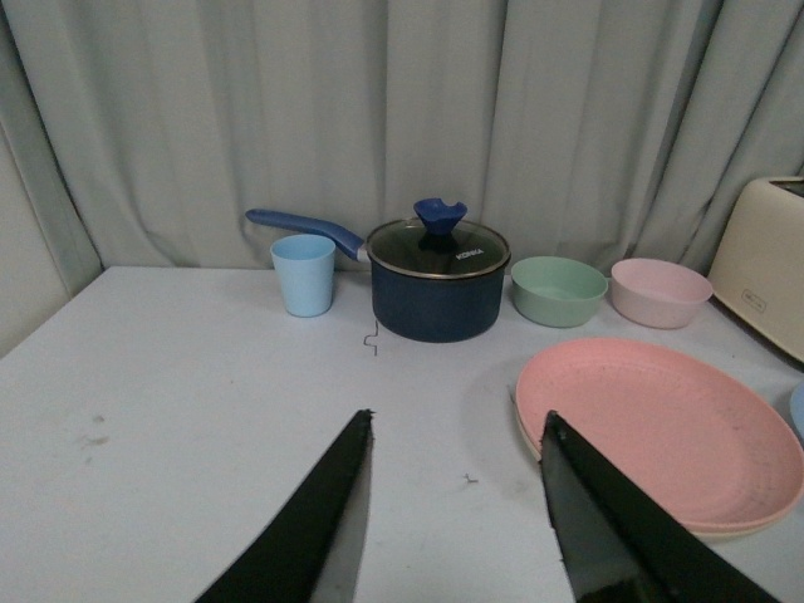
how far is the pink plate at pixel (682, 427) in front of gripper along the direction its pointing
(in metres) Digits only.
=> 0.261
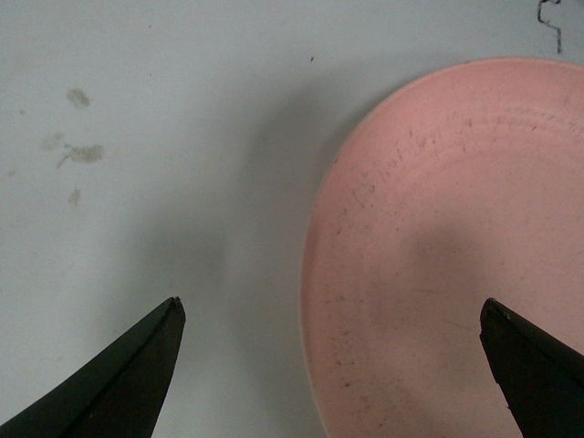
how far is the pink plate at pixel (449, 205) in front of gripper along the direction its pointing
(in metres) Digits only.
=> 0.080
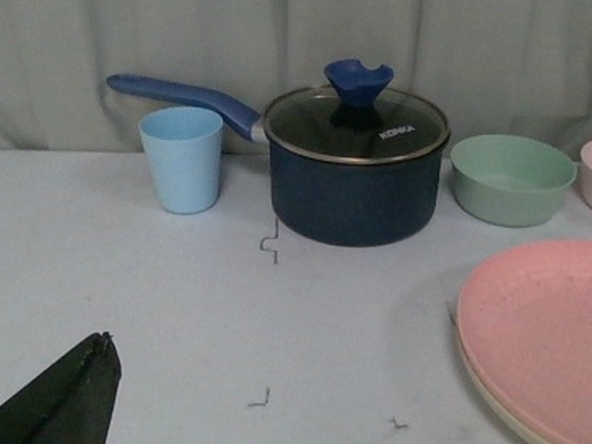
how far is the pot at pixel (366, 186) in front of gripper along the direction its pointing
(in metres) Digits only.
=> 0.394
